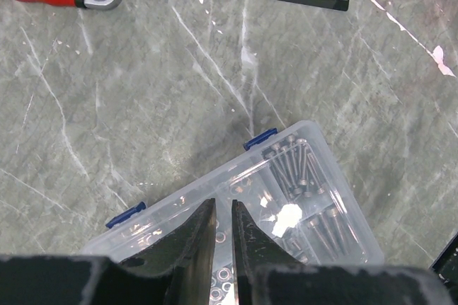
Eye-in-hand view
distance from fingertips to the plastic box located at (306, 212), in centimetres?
13.2
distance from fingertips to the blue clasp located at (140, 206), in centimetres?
10.6
